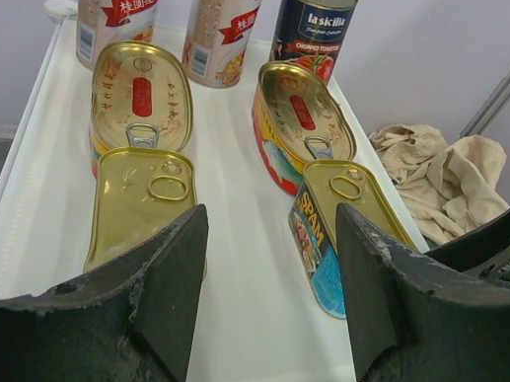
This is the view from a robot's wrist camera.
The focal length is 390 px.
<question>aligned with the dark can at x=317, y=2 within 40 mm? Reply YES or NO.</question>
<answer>NO</answer>
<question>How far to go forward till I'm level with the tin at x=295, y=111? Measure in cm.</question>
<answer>17.0 cm</answer>
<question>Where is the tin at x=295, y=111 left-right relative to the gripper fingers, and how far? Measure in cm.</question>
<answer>Right: 2.0 cm</answer>
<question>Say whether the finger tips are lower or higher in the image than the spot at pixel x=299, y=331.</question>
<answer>Higher</answer>
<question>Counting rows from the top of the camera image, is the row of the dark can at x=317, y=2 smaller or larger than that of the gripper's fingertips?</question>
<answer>Smaller</answer>
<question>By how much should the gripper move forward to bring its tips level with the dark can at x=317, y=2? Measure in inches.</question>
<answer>10.2 in</answer>
